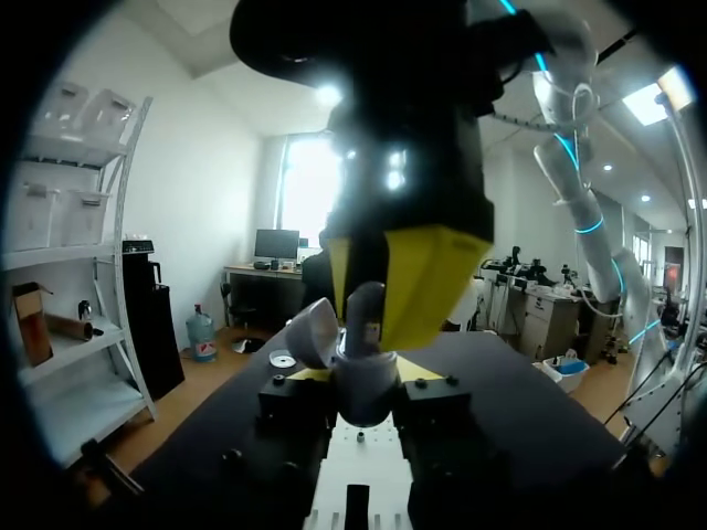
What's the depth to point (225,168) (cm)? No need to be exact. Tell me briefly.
The distance from the camera to point (225,168) is 196 cm.
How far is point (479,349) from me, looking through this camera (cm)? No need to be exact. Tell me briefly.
Along the camera's viewing axis, point (479,349) is 56 cm out.
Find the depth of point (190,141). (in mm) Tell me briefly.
Looking through the camera, point (190,141) is about 1339 mm away.
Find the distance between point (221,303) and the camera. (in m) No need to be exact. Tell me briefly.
Relative to the camera, point (221,303) sits at a depth of 2.20 m.
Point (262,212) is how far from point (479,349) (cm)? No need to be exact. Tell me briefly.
Point (479,349) and point (262,212) sit about 296 cm from each other.
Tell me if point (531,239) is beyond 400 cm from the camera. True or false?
false
